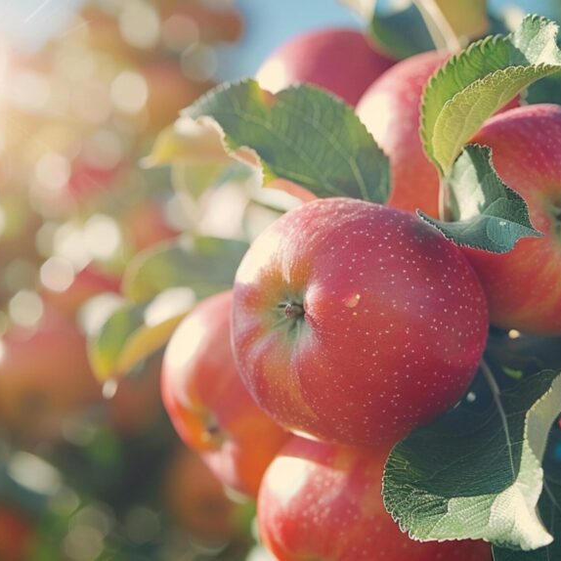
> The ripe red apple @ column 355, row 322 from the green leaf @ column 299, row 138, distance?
My estimate is 7.5 centimeters.
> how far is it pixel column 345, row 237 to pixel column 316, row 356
Approximately 3.5 centimeters.
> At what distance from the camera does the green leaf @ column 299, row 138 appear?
It's roughly 38.7 centimeters from the lens.
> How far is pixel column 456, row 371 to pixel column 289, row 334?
Best guess: 5.0 centimeters.
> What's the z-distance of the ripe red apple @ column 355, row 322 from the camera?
I'd estimate 34.1 centimeters.
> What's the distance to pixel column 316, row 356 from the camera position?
34.5 centimeters from the camera.
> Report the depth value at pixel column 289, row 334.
It's about 35.4 centimeters away.
